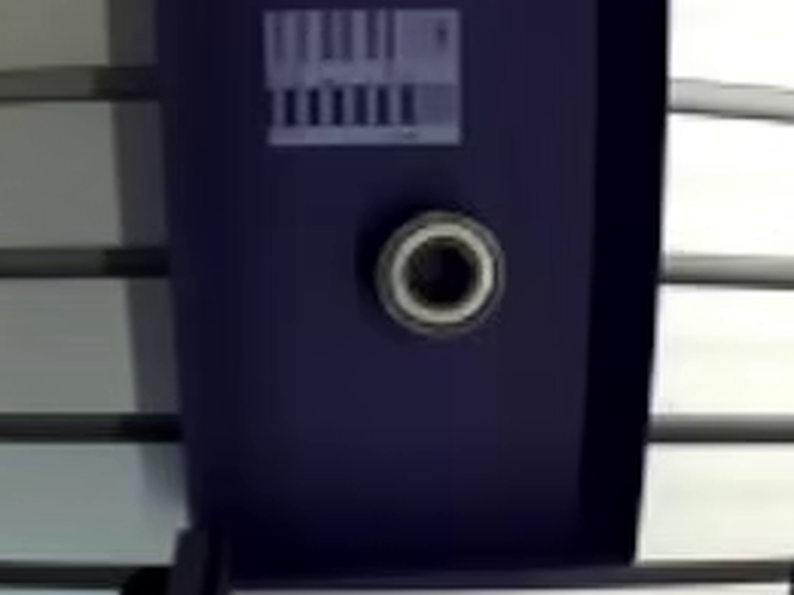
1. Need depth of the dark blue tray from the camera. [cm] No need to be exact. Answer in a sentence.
Relative to the camera, the dark blue tray sits at a depth of 33 centimetres.
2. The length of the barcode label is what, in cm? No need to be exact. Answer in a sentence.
Based on the photo, the length of the barcode label is estimated at 5 centimetres.
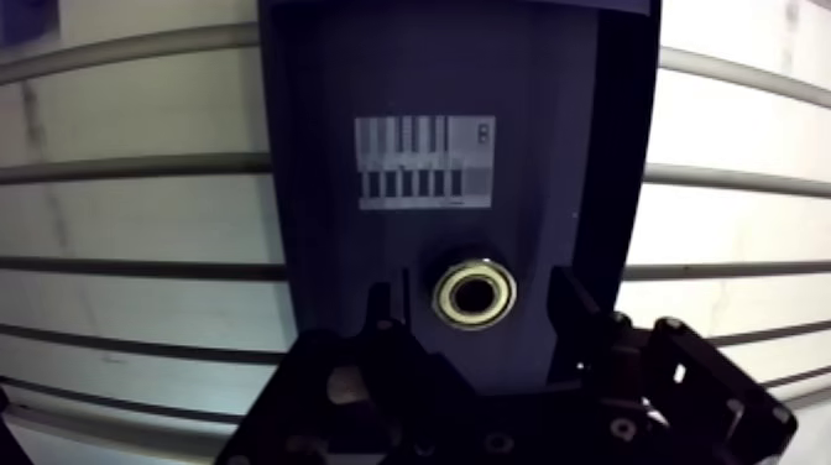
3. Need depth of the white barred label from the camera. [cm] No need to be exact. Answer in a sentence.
Relative to the camera, the white barred label sits at a depth of 17 centimetres.
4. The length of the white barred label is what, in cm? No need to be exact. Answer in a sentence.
Based on the photo, the length of the white barred label is estimated at 5 centimetres.
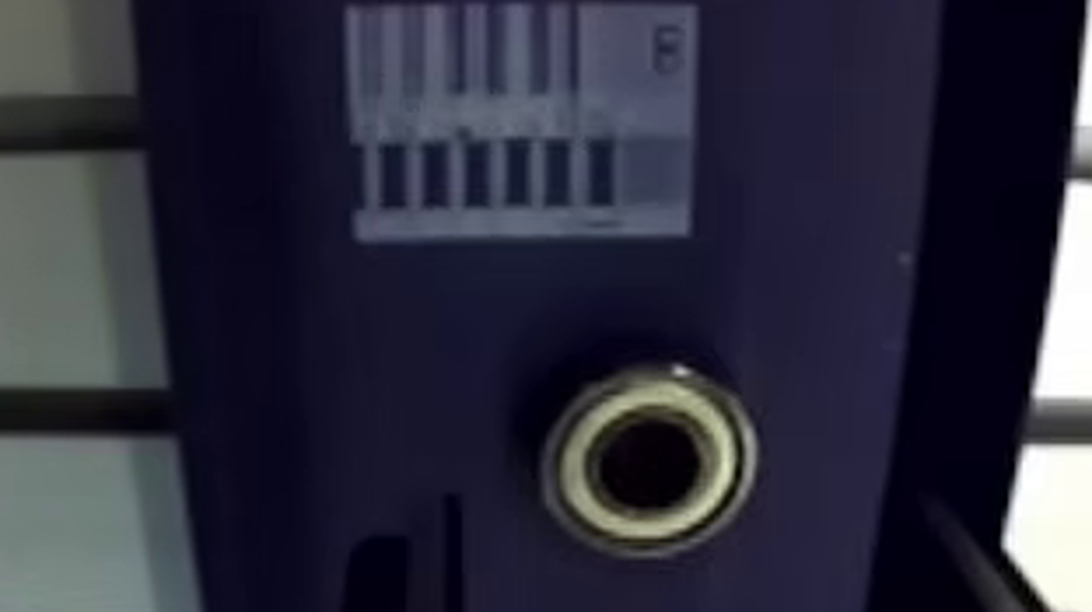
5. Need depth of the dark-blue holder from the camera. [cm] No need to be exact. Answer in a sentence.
Relative to the camera, the dark-blue holder sits at a depth of 19 centimetres.
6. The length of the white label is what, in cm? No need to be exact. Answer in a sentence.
Based on the photo, the length of the white label is estimated at 5 centimetres.
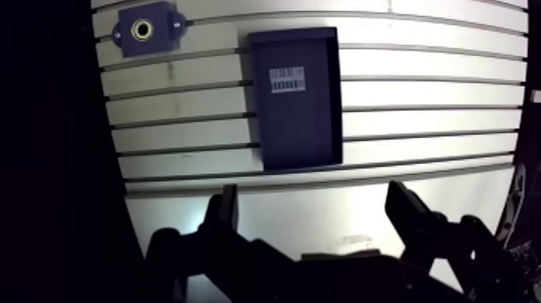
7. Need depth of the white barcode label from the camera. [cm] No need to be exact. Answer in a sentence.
Relative to the camera, the white barcode label sits at a depth of 45 centimetres.
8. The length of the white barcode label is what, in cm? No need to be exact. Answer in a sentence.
Based on the photo, the length of the white barcode label is estimated at 5 centimetres.
